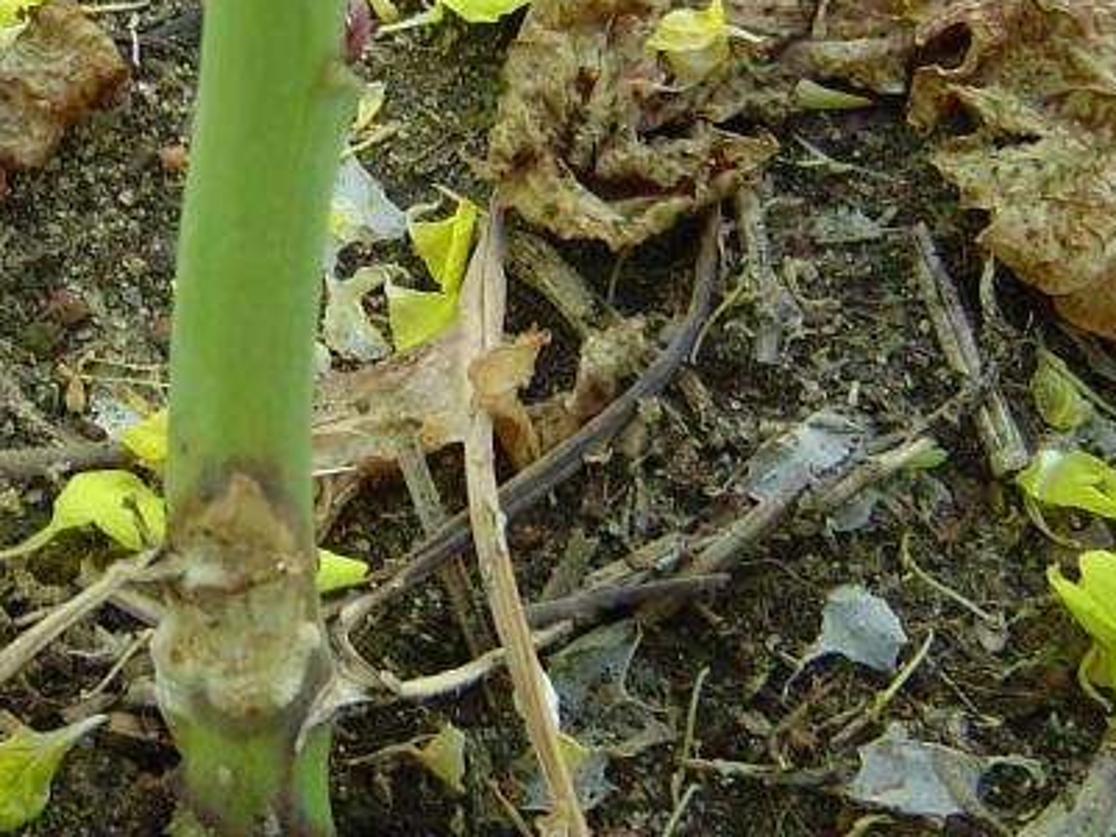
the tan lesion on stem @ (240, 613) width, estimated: 1.1 centimeters
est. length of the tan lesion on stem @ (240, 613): 1.8 centimeters
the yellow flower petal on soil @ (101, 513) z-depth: 26.0 centimeters
